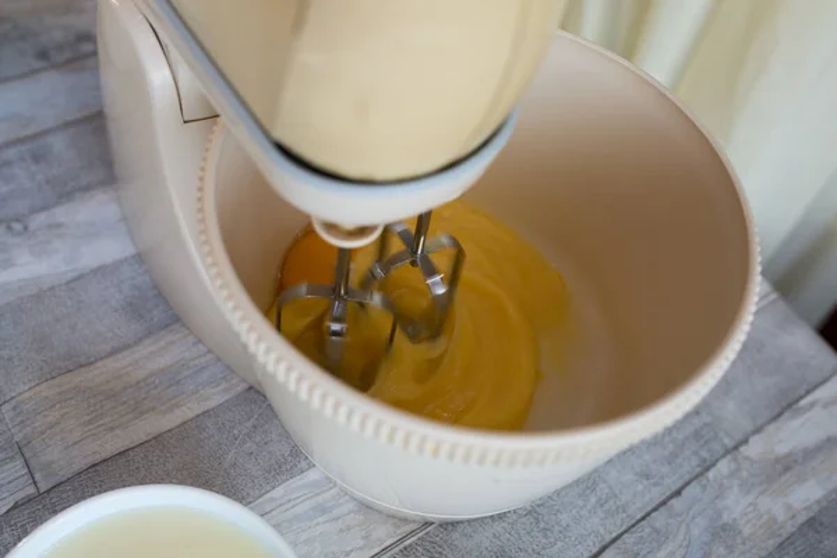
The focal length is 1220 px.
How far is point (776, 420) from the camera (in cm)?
61.3
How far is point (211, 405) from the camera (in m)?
0.580
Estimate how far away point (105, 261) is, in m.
0.628
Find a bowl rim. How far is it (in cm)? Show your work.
Position in the image: (444, 433)
Opposite edges: (235, 328), (733, 357)
Size in pixels = √((733 − 235)² + (357 − 328)²) = 499 px
Physical size ≈ 17.9 cm
Depth = focal length × physical size ÷ size in pixels = 1220 × 17.9 ÷ 499 = 43.8 cm
